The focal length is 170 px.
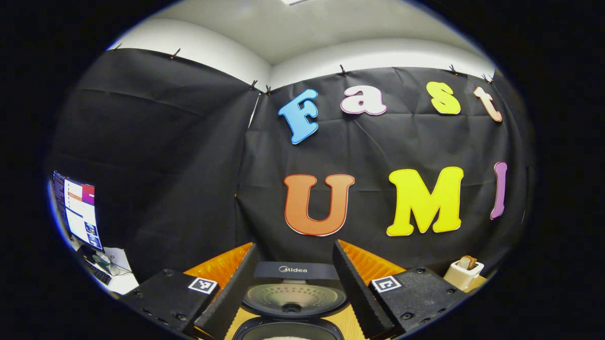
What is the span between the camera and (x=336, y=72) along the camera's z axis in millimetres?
837

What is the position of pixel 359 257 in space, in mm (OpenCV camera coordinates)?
(45, 76, 102)

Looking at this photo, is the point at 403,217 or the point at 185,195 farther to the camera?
the point at 185,195

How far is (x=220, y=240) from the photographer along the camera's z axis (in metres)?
0.66

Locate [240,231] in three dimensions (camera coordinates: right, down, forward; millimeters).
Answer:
(-315, 350, 716)

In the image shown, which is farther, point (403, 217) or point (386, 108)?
point (386, 108)

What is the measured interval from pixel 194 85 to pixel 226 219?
831 millimetres

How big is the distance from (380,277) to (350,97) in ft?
2.71

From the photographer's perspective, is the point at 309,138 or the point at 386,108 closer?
the point at 386,108

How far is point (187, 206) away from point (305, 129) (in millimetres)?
712

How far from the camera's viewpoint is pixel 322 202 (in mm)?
625

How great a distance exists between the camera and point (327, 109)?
765 mm

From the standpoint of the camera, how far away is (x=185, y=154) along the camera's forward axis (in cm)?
61.0

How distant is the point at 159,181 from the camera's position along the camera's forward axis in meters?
0.50

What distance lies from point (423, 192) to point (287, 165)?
2.001 feet

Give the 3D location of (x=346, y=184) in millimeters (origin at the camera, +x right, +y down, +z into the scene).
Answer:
(172, 64, 613)

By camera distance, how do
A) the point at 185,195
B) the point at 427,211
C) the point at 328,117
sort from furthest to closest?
1. the point at 328,117
2. the point at 185,195
3. the point at 427,211

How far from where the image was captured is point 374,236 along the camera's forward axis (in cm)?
50.1

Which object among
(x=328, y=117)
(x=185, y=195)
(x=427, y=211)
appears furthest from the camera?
(x=328, y=117)

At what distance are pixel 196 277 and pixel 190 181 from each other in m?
0.72

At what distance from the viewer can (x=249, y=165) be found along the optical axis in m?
0.82

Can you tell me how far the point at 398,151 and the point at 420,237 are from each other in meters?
0.39

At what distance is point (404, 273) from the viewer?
0.06 m
